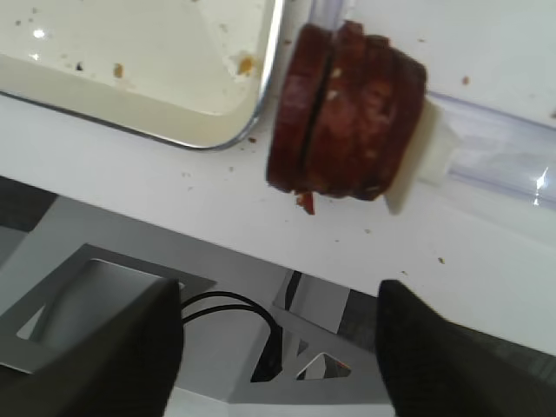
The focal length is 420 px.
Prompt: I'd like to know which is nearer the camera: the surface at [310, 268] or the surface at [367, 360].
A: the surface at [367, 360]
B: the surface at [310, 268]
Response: B

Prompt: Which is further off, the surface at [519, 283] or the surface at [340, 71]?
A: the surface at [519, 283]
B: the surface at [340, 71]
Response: A

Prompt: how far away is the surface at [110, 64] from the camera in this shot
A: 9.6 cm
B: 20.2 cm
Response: B

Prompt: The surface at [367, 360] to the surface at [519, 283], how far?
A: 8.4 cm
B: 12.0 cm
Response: B

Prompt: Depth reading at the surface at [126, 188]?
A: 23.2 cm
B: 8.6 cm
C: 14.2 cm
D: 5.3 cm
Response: A

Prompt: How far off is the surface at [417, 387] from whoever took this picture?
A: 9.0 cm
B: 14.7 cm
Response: A

